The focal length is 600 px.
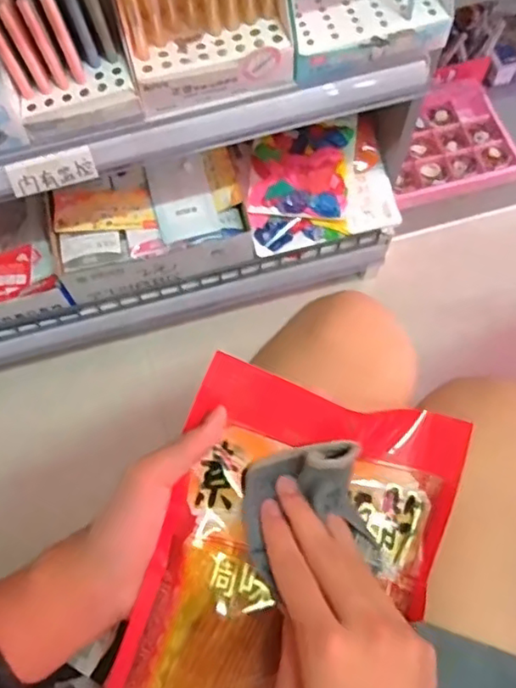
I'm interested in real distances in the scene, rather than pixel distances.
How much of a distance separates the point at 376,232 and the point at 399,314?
27.9cm

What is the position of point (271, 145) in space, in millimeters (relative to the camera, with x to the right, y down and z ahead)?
(19, -296, 881)

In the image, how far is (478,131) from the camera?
1037 millimetres

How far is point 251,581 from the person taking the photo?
38.2cm

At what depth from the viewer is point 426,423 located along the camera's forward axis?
16.25 inches

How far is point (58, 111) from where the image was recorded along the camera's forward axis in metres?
0.583

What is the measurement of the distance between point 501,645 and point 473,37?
0.930m

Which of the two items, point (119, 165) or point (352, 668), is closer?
point (352, 668)

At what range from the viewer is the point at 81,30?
55.0 cm

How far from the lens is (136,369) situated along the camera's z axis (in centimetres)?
106.4

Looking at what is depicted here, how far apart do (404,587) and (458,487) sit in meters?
0.077

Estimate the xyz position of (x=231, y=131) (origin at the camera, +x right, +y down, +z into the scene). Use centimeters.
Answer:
(-3.0, -24.1, 66.4)

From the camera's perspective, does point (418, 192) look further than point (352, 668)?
Yes

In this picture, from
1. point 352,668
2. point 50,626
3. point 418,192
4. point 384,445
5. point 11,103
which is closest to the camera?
point 352,668

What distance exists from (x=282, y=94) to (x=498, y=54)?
689 millimetres

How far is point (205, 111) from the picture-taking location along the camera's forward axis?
0.630 meters

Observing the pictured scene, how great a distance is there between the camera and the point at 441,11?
2.032 ft

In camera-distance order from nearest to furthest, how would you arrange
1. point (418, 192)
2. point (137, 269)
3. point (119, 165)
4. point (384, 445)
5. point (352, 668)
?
1. point (352, 668)
2. point (384, 445)
3. point (119, 165)
4. point (137, 269)
5. point (418, 192)

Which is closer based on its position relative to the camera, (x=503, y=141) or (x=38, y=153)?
(x=38, y=153)

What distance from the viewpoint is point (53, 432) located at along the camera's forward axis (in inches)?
43.46

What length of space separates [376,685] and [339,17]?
0.596 metres

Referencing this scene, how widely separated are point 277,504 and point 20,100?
0.457m

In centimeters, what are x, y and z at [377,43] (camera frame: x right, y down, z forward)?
(12.1, -30.5, 60.0)
